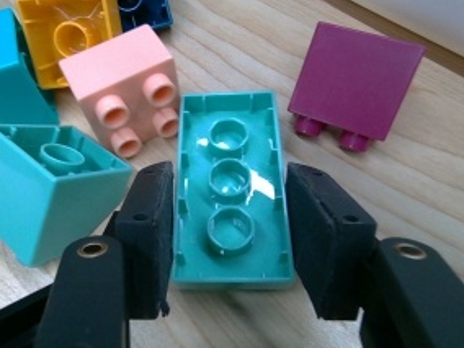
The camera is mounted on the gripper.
Q: How broad is the salmon-pink brick @ (120, 74)?
A: Roughly 3.1 cm
Q: What's the length of the vector from the salmon-pink brick @ (120, 74) to the turquoise brick @ (49, 178)?
A: Roughly 3.8 cm
